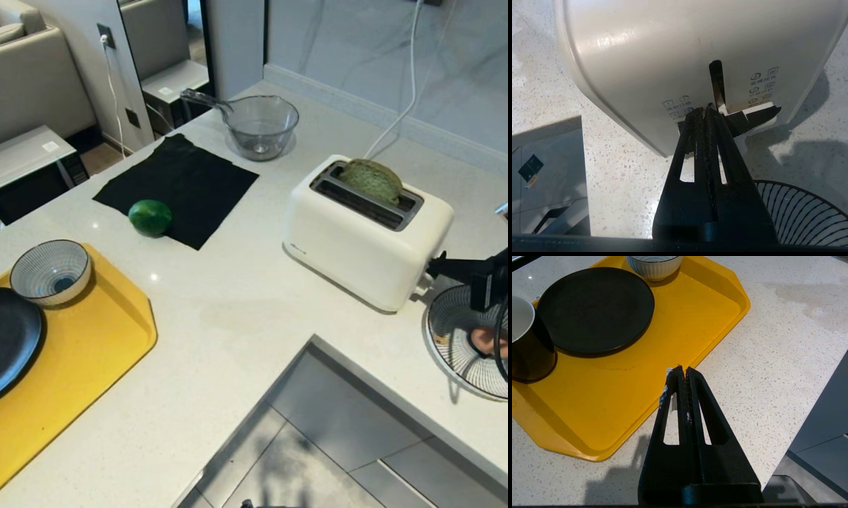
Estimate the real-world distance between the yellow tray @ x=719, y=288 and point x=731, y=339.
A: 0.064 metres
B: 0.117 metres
B
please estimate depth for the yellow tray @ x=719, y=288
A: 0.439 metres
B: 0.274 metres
A
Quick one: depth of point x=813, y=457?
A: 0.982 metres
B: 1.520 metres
A
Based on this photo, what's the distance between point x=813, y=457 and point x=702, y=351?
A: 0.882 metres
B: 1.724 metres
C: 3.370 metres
A
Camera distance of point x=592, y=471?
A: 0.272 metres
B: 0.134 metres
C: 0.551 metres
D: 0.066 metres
A
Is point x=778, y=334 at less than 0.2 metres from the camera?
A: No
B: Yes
A
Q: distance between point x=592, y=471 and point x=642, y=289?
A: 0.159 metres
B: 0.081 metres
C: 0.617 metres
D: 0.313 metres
D
